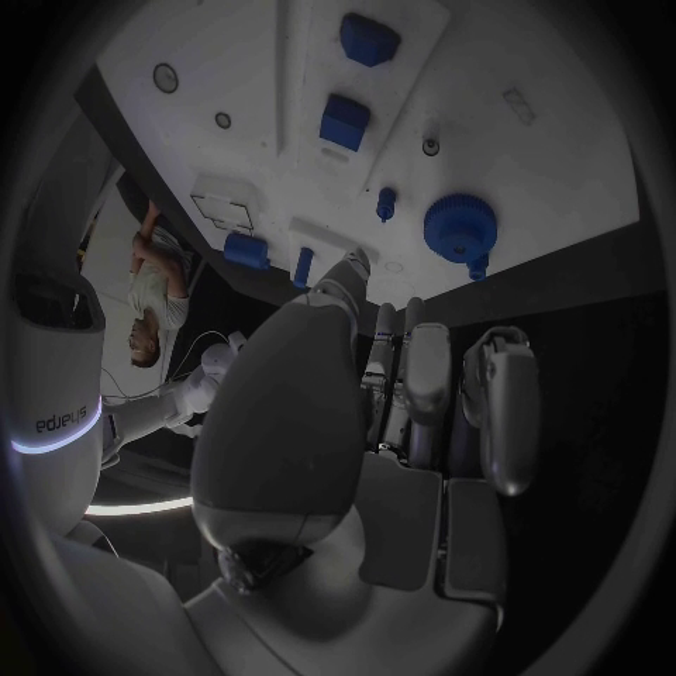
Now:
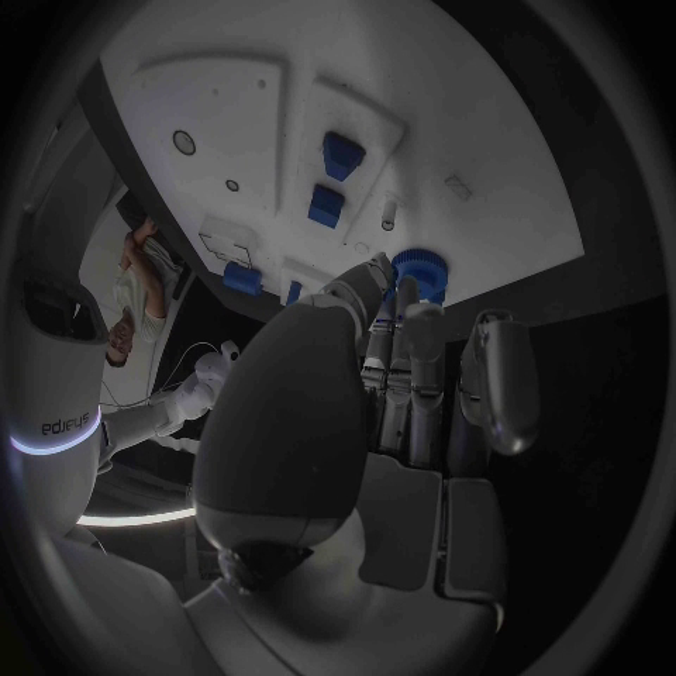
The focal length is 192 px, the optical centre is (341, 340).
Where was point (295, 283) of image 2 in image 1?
[305, 251]
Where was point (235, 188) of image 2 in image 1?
[227, 123]
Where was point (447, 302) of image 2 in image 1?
[490, 269]
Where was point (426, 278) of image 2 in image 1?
[472, 231]
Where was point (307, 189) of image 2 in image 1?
[319, 104]
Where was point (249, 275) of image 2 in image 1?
[253, 245]
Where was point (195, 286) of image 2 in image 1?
[205, 273]
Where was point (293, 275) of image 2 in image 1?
[303, 239]
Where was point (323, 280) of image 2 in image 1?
[338, 245]
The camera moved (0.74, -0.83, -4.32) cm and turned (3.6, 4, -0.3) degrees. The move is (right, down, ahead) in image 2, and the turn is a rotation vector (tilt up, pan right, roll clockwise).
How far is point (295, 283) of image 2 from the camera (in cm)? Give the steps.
Match in image 1: (305, 251)
Lens distortion: too large to triangulate
Depth by eye ≈ 25.6 cm
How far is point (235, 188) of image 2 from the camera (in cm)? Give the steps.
Match in image 1: (227, 123)
Lens distortion: too large to triangulate
Depth by eye ≈ 12.6 cm
